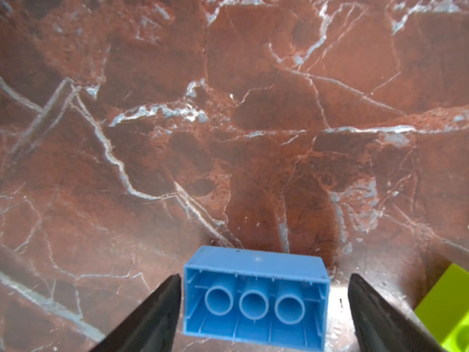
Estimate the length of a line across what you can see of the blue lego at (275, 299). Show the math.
Physical size ≈ 6.4 cm
Edge pixels: (184, 290), (327, 305)
Size in the image = sqrt((327 - 184)^2 + (305 - 290)^2) = 144 px
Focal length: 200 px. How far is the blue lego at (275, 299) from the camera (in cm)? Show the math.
Distance = focal length * physical size / size in the image = 200 * 6.4 / 144 = 8.9 cm
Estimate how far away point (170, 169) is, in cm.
11.0
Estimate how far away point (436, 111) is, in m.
0.095
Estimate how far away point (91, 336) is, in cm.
12.5
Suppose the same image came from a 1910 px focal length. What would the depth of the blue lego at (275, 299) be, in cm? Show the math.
Distance = focal length * physical size / size in the image = 1910 * 6.4 / 144 = 84.9 cm
